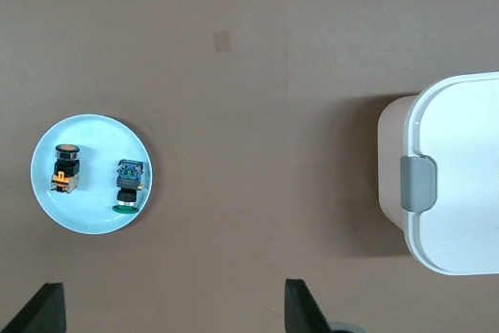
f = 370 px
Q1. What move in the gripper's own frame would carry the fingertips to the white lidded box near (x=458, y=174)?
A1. Right: 30.3 cm / up: 1.0 cm / forward: 26.0 cm.

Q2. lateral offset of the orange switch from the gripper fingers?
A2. Left: 18.9 cm.

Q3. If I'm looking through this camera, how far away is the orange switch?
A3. 54.6 cm.

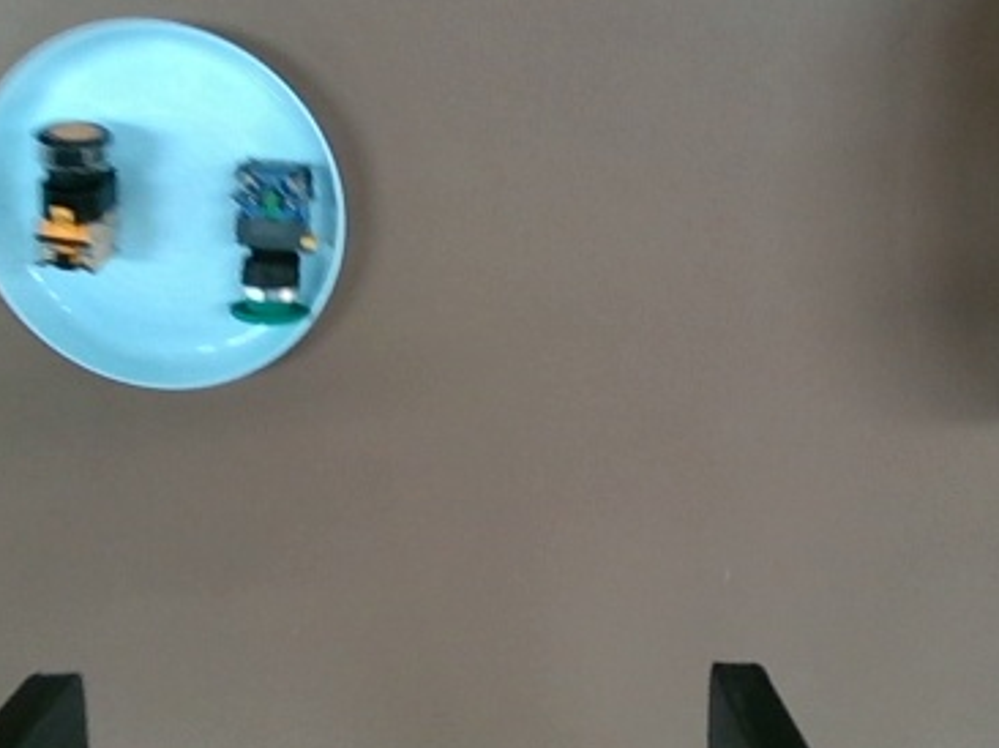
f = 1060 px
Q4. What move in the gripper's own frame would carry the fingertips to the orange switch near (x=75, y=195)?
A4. Left: 17.9 cm / up: 7.9 cm / forward: 34.3 cm.

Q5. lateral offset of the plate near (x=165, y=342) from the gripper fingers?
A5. Left: 15.2 cm.

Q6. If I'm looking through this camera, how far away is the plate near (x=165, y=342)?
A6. 55.7 cm.

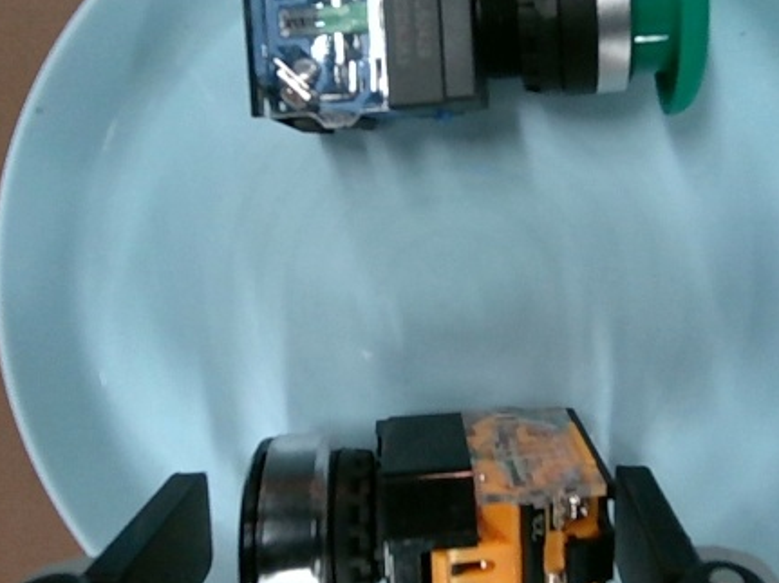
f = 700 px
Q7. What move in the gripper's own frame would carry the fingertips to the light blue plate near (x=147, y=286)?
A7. Left: 6.0 cm / up: 4.8 cm / back: 0.3 cm.

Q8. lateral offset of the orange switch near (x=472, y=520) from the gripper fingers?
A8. Right: 1.3 cm.

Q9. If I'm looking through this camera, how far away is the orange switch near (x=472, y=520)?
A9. 12.6 cm.

